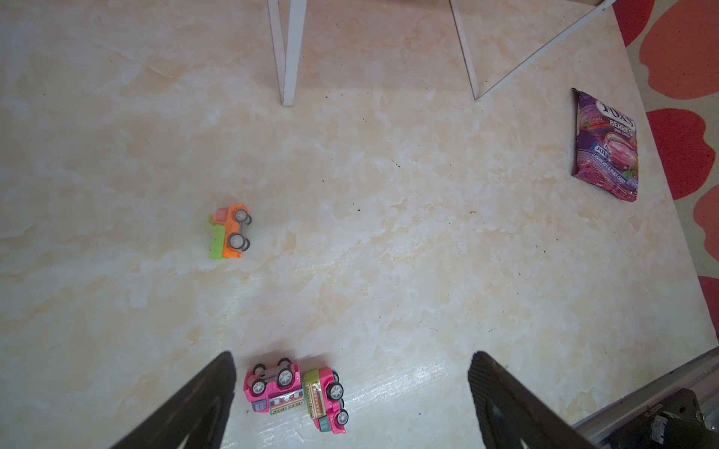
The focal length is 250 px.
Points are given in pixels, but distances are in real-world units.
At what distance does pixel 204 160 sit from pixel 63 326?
0.168 meters

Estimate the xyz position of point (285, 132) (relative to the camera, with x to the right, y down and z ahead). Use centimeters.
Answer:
(-7.8, -9.2, 28.6)

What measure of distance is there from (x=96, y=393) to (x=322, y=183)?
25.5cm

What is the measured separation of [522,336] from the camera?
0.333 metres

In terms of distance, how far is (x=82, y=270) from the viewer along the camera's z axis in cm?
21.3

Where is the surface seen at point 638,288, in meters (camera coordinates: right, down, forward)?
(0.471, 0.107, 0.417)

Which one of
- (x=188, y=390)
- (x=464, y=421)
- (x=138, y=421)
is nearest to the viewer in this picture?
(x=188, y=390)

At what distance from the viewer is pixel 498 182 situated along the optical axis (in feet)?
1.203

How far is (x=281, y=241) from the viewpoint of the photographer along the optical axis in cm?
26.4

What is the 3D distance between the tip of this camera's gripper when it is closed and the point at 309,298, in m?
0.177

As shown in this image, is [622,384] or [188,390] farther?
[622,384]

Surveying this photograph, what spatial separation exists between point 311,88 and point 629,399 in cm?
60.7

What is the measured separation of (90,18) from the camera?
0.809ft

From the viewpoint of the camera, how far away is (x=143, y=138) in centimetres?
24.3

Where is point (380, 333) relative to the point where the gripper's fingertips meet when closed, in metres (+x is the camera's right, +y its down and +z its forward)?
(0.030, 0.067, 0.184)

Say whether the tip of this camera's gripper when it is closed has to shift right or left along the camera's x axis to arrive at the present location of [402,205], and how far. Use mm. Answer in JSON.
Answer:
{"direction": "right", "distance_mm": 61}

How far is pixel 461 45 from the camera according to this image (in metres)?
0.391

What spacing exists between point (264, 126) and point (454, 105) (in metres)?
0.267

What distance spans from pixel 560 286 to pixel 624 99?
41.6cm

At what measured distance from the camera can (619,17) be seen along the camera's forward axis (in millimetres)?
580

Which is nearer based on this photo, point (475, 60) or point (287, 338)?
point (287, 338)

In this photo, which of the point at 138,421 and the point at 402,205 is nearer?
the point at 138,421

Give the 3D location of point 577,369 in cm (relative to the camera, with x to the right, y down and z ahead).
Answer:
(31.1, 19.6, 35.0)

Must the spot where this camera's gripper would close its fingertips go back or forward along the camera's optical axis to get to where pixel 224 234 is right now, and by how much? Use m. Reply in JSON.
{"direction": "forward", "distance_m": 0.131}

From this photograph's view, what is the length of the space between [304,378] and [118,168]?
0.251 metres

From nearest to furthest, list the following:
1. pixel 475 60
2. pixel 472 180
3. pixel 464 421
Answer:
pixel 464 421 < pixel 472 180 < pixel 475 60

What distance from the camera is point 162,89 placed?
0.255 m
